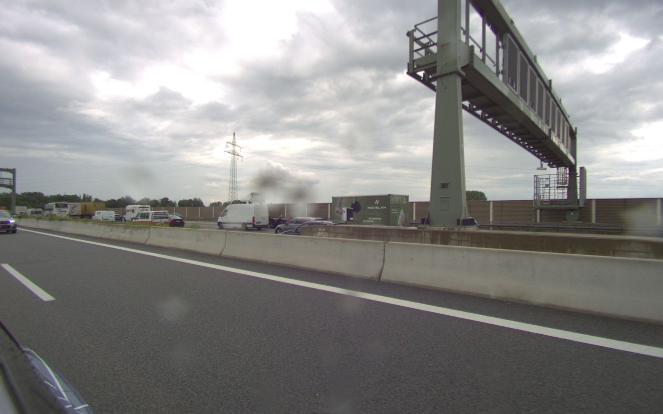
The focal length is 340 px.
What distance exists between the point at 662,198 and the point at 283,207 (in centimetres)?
4029

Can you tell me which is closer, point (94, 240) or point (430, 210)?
point (430, 210)

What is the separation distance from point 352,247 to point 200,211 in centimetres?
7676

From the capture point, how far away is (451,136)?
333 inches

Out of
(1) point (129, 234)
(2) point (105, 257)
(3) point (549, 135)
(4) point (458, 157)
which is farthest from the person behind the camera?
(3) point (549, 135)

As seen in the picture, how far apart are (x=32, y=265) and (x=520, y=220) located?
3455cm

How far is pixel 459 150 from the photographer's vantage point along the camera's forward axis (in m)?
8.36

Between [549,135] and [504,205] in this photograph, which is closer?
[549,135]

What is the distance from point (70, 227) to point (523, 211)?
121 ft

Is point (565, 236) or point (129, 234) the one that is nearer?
point (565, 236)

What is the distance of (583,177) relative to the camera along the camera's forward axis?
26264mm

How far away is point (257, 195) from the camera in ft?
133

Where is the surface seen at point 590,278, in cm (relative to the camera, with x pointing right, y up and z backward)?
(378, -102, -493)

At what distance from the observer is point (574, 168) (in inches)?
1073

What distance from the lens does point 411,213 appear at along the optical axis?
1980 centimetres

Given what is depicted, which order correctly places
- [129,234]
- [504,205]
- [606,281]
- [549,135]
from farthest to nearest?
[504,205]
[549,135]
[129,234]
[606,281]

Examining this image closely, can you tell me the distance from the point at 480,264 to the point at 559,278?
114cm

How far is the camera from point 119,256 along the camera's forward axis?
38.3ft

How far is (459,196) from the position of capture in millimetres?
8300

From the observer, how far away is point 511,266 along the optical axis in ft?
18.4

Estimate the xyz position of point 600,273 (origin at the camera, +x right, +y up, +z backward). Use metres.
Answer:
(3.88, -0.93, -4.88)

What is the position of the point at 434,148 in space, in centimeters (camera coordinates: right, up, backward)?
(274, 141, -873)

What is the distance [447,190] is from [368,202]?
37.8 feet
